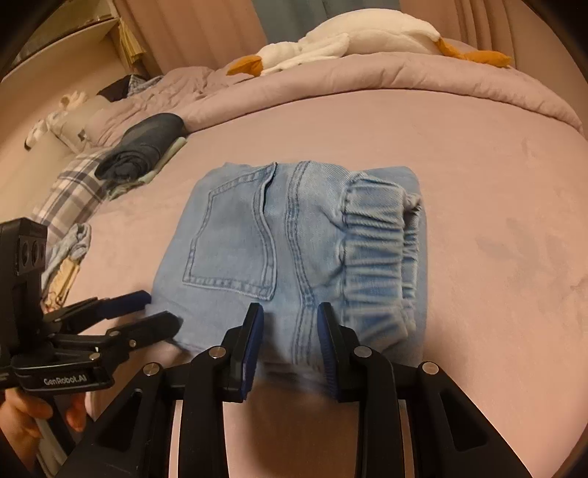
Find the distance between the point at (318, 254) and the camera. ~123 millimetres
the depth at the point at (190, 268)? ~184 millimetres
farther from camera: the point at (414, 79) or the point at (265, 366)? the point at (414, 79)
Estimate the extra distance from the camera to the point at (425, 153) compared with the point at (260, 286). ~64 millimetres
